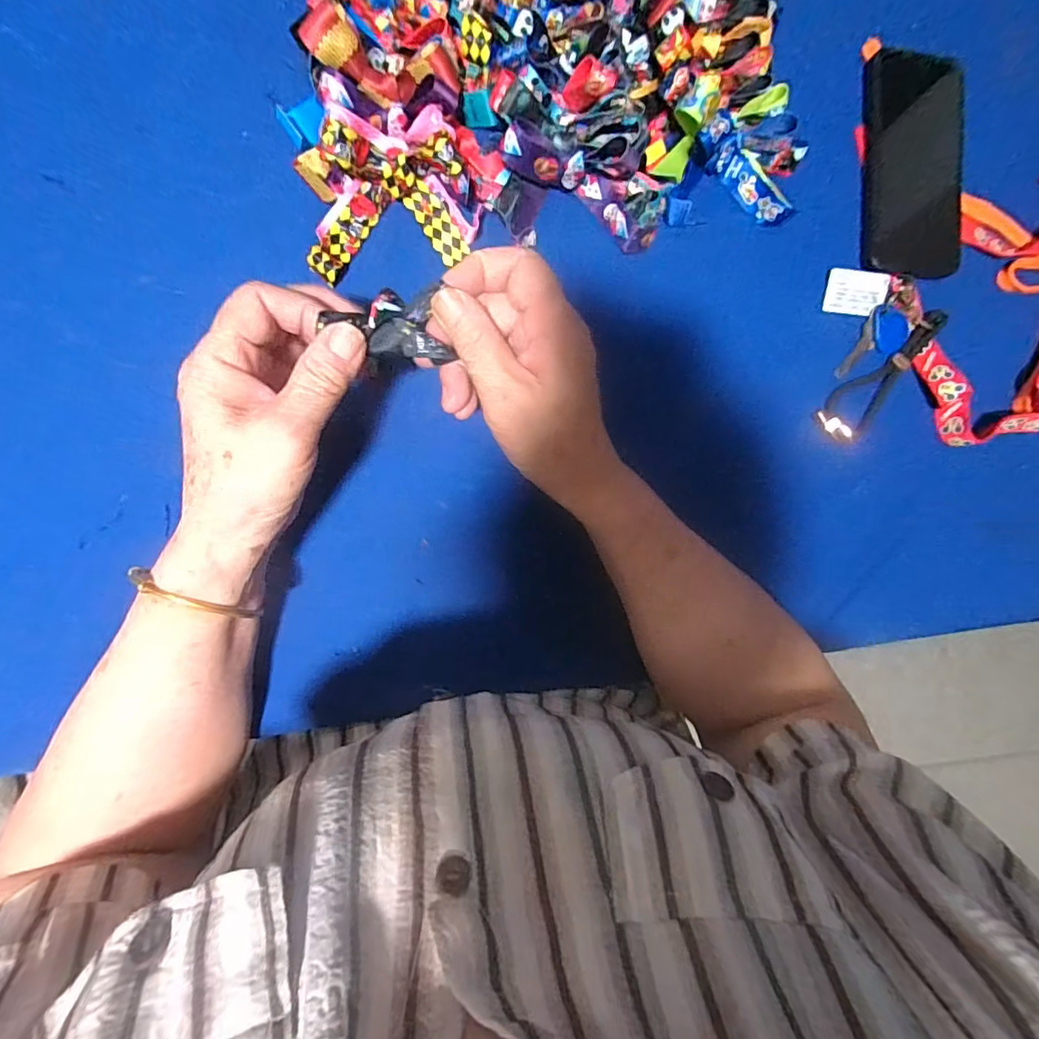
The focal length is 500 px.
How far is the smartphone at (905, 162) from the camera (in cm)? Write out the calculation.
Edges: (913, 50), (911, 277)
Real size parallel to the image plane ≈ 17.4 cm
Size in the image = √((913 - 911)² + (277 - 50)²) = 227 px
Depth = focal length · real size / size in the image = 500 · 17.4 / 227 = 38.3 cm
